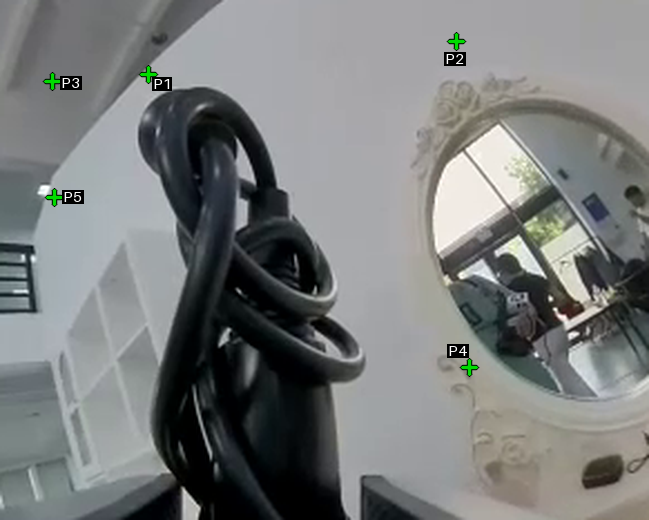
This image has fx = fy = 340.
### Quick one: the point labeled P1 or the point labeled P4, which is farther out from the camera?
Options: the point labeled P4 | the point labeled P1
the point labeled P1

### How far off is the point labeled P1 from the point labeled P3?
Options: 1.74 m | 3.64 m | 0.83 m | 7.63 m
3.64 m

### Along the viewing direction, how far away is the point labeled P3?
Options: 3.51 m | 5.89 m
3.51 m

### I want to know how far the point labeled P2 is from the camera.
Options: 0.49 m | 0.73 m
0.73 m

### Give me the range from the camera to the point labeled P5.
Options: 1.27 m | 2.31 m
2.31 m

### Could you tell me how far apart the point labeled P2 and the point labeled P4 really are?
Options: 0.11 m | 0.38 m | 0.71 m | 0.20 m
0.71 m

